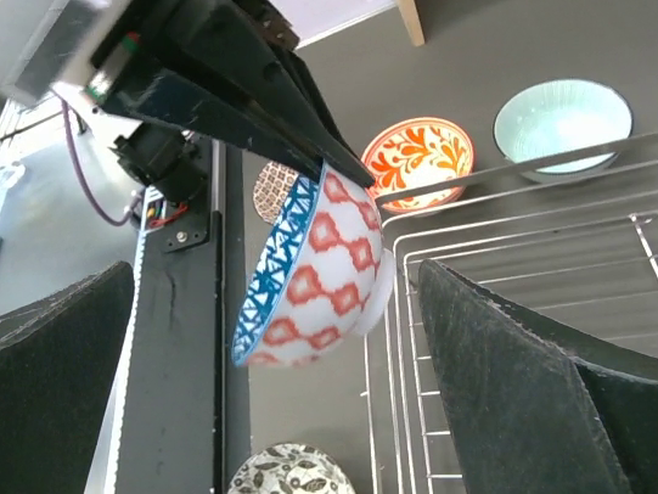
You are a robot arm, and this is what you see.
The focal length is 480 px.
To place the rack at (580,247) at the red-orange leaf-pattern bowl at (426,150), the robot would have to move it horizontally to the left in the image.
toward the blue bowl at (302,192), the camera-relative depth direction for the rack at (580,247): closer
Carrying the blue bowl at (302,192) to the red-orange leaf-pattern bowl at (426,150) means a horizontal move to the right in the frame.
